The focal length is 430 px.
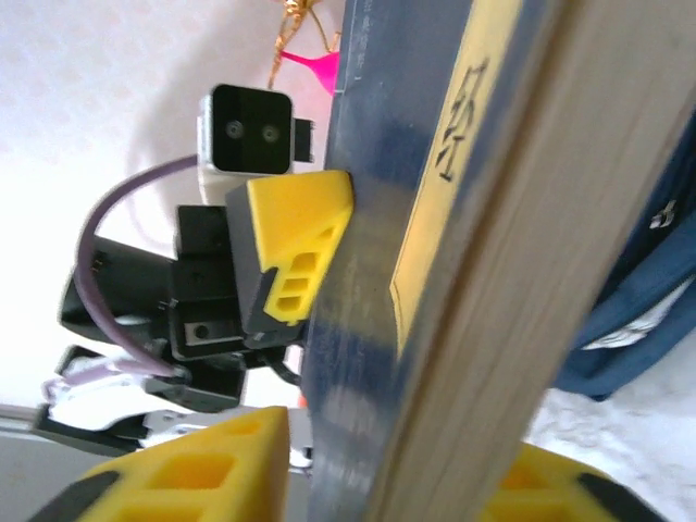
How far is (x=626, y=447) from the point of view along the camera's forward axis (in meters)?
0.300

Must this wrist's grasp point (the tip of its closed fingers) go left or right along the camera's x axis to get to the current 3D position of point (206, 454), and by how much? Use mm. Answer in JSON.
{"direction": "left", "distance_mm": 24}

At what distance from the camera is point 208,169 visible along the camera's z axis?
0.202 metres

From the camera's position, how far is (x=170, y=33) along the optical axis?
0.665 m

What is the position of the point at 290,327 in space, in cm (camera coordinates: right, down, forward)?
(-2.2, 2.5, 16.8)

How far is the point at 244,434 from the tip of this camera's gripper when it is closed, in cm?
2.6

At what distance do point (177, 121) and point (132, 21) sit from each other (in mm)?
153

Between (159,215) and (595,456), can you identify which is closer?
(595,456)

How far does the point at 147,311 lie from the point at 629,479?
1.096 feet

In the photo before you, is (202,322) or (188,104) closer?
(202,322)

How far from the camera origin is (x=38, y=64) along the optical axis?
63.3 cm

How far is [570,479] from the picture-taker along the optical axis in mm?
62

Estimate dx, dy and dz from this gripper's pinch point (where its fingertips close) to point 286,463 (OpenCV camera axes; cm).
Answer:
(-1.4, 0.9, 0.3)

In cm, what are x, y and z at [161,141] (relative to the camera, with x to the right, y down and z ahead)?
(-30.4, -20.0, 69.5)

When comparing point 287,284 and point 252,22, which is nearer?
point 287,284

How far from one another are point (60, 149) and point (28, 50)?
141 mm

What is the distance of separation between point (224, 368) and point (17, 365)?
732 mm

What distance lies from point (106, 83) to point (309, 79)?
0.319 meters

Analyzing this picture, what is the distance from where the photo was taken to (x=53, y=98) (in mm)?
649

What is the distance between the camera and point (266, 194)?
0.459 ft

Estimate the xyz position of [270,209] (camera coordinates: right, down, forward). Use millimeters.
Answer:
(-25, -18, 138)

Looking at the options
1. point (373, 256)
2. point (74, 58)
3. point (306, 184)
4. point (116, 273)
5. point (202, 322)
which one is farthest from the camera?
point (74, 58)

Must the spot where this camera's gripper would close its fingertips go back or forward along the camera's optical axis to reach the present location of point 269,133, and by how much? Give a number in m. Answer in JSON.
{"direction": "forward", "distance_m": 0.122}

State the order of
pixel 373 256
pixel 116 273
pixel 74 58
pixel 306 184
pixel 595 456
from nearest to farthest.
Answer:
pixel 373 256, pixel 306 184, pixel 116 273, pixel 595 456, pixel 74 58

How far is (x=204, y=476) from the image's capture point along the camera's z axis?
0.072m

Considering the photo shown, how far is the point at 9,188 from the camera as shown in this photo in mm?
683

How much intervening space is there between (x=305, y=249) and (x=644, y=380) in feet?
0.952
